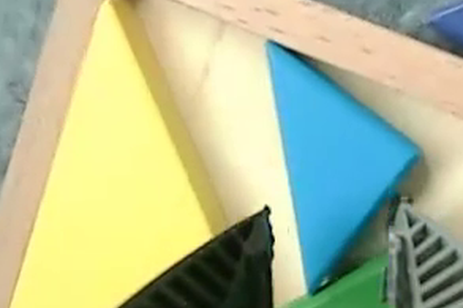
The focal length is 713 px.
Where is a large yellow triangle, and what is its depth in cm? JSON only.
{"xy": [109, 207], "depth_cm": 14.2}
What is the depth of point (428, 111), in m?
0.13
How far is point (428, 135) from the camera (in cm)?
13.3
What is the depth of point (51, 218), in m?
0.14
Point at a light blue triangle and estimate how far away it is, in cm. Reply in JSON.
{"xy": [329, 152], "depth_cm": 12.8}
